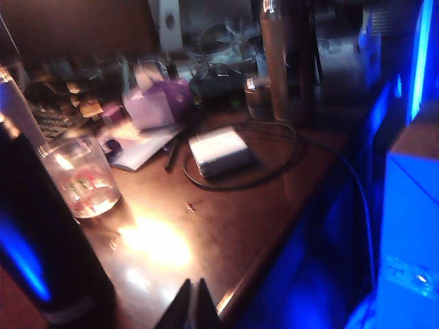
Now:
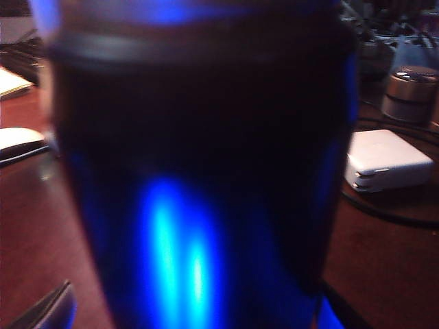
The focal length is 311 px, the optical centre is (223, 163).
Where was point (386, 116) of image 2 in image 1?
[251, 118]
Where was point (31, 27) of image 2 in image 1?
hidden
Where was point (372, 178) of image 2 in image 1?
[207, 167]
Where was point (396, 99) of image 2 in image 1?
[252, 105]
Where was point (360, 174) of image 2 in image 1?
[200, 166]
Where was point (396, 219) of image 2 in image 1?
[220, 190]
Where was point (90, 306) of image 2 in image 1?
hidden
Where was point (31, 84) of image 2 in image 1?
hidden
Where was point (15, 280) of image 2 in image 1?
out of view
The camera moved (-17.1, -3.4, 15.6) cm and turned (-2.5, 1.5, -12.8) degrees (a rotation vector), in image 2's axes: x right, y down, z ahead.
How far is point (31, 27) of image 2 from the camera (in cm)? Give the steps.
Same point in image 1: hidden, so can't triangulate
Depth by eye ~ 84.0 cm
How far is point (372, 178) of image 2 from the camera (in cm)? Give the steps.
Same point in image 1: (207, 167)
Lens distortion: small
Without the rotation = (207, 167) rotated by (2.5, -1.5, 12.8) degrees = (200, 149)
Shift in x = 200 - 372 = -172 px
Pixels from centre = 200 - 223 = -23 px
Depth = (focal length * move right - pixels from centre * move ahead) / shift = (311 * (-17.1) - (-23) * 15.6) / (-172) = (-5318.1 - (-358.8)) / (-172) = -4959.3 / (-172) = 28.8 cm
